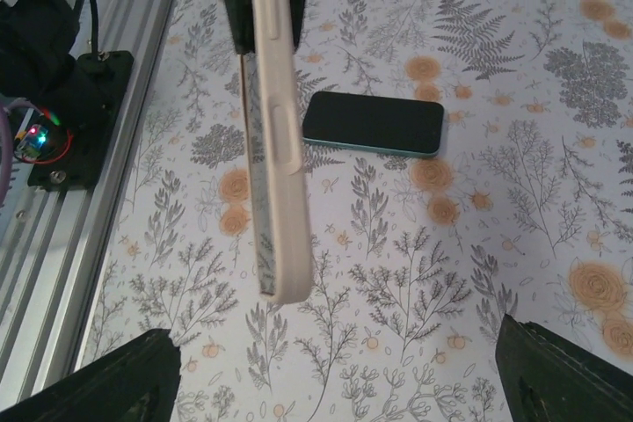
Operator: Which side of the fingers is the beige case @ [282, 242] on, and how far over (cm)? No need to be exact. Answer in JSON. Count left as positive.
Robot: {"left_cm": 2}
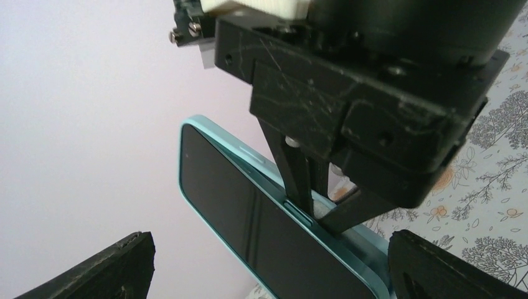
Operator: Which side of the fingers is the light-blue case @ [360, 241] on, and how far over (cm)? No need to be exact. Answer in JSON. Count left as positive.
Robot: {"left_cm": -4}
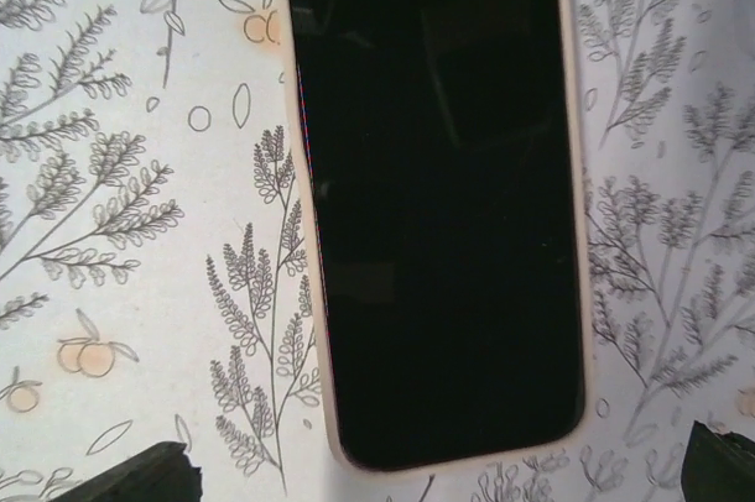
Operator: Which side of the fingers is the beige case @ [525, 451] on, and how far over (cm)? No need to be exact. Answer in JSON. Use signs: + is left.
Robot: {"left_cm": -2}
